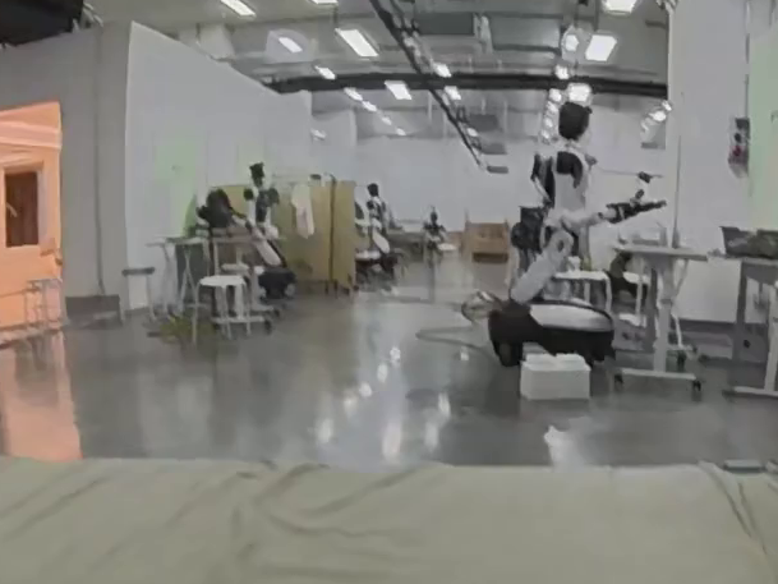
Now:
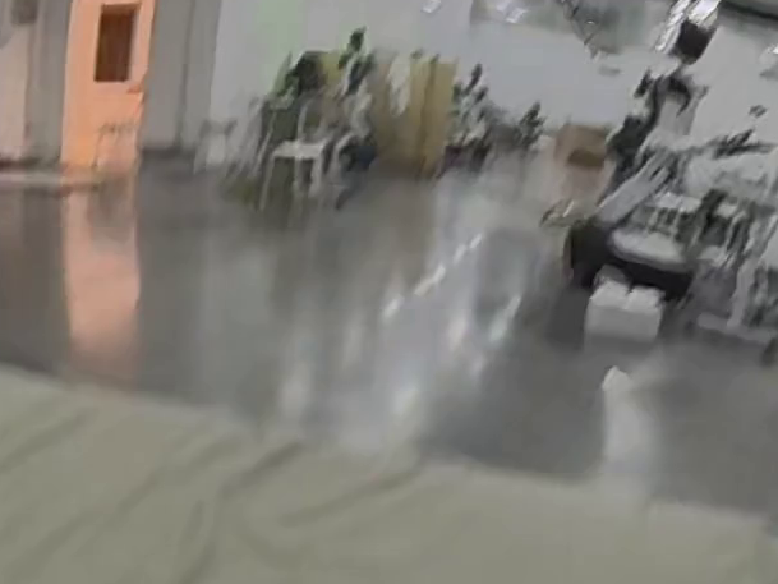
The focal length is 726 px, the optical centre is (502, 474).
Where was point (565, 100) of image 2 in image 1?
[460, 203]
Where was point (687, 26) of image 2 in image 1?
[567, 107]
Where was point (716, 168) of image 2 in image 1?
[615, 232]
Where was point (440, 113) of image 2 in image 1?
[345, 231]
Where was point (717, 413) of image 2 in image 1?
[658, 445]
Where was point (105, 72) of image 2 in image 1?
[16, 236]
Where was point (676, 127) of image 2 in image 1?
[572, 202]
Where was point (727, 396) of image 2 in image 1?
[665, 432]
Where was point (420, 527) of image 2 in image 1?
[428, 503]
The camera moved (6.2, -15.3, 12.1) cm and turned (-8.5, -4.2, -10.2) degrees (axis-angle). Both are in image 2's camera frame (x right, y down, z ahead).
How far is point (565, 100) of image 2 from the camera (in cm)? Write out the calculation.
In image 1: (460, 203)
Lens distortion: too large to triangulate
Depth by eye ≈ 591.9 cm
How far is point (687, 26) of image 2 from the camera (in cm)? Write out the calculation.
In image 1: (567, 107)
Lens distortion: too large to triangulate
Depth by eye ≈ 324.6 cm
